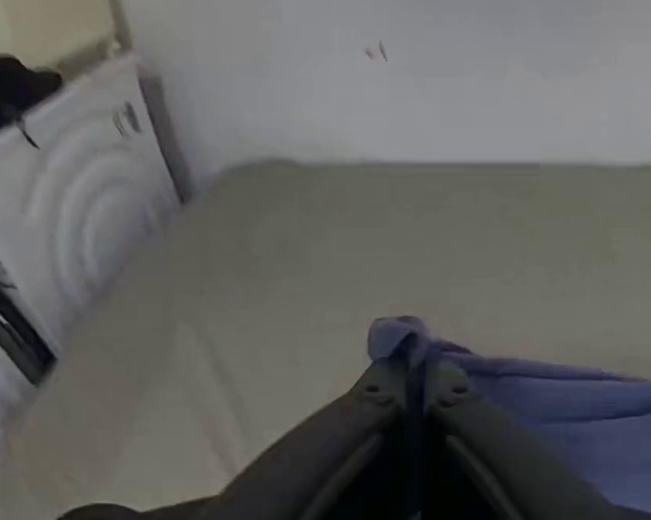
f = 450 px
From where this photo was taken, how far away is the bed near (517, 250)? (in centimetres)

~72.9cm

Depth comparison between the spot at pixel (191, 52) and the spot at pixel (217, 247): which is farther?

the spot at pixel (191, 52)

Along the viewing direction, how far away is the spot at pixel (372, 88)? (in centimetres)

~100.7cm

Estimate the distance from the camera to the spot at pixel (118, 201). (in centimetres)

~101.7cm

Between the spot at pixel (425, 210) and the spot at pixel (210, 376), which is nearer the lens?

the spot at pixel (210, 376)

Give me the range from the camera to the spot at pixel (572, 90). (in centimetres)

~85.7cm

